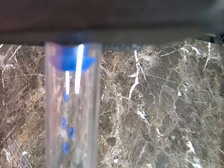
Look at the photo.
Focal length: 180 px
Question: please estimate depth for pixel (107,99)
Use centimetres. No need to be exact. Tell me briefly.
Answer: Pixel (107,99) sits about 39 centimeters away.

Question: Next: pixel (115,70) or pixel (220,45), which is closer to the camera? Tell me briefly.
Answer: Pixel (115,70), by the look of it.

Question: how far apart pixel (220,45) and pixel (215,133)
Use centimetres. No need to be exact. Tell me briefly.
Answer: Close to 22 centimeters.

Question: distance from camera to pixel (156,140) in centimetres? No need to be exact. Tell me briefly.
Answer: I'd estimate 37 centimeters.

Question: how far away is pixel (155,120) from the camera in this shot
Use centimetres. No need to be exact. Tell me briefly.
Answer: Roughly 39 centimeters from the viewpoint.

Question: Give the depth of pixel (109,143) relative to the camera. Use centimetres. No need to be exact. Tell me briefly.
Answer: Roughly 35 centimeters.

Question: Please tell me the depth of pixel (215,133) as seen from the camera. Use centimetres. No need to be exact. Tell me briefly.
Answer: The camera is 40 centimeters from pixel (215,133).

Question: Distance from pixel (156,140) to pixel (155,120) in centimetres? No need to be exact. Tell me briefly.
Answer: Best guess: 4 centimeters.

